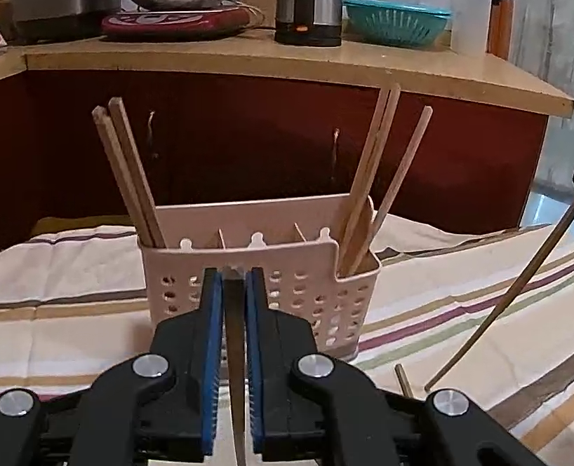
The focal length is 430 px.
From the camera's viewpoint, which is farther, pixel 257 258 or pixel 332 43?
pixel 332 43

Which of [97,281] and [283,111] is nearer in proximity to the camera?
[97,281]

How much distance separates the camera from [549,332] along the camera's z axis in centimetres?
42.4

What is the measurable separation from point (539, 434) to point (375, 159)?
29.6 centimetres

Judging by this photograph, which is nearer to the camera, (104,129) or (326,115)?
(104,129)

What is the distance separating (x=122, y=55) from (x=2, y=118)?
0.995 feet

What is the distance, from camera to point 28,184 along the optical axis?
0.87m

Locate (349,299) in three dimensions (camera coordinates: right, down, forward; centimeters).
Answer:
(5.1, 5.4, 34.6)

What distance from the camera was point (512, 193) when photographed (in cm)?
77.8

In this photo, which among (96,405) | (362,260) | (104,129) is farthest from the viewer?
(362,260)

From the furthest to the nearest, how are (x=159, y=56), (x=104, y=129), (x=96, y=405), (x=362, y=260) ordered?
(x=159, y=56), (x=362, y=260), (x=104, y=129), (x=96, y=405)

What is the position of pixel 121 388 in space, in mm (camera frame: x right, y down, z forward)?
(-28, 28, 68)

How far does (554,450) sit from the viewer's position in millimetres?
295

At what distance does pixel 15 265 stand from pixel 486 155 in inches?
31.21

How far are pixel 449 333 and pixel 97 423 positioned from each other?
0.43 m

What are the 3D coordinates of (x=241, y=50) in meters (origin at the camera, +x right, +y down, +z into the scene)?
(-0.081, -0.340, 0.751)

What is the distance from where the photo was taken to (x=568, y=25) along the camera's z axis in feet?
4.13

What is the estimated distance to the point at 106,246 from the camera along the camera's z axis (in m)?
0.53

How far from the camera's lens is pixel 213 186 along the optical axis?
857mm

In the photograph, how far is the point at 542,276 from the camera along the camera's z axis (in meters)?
0.52

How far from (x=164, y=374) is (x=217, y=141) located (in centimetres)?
76.6

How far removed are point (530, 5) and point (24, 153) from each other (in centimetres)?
170.3

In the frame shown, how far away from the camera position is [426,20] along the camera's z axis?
0.88m
